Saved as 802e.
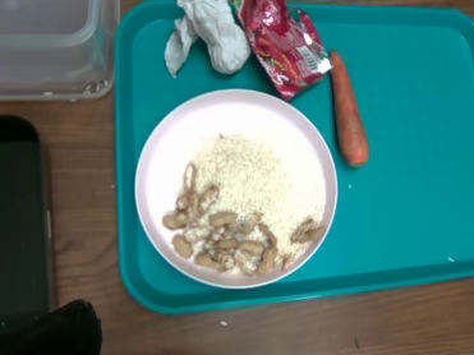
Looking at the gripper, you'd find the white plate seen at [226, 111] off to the left in this shot.
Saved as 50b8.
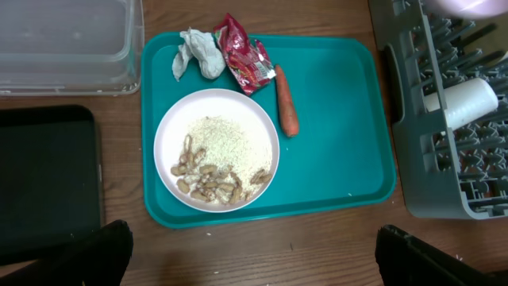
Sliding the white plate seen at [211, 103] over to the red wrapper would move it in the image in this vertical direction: up.
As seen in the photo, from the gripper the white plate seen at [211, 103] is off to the left.
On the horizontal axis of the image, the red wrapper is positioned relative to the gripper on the left.
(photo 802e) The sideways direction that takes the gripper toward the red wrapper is left.
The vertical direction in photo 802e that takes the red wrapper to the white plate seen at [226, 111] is down.
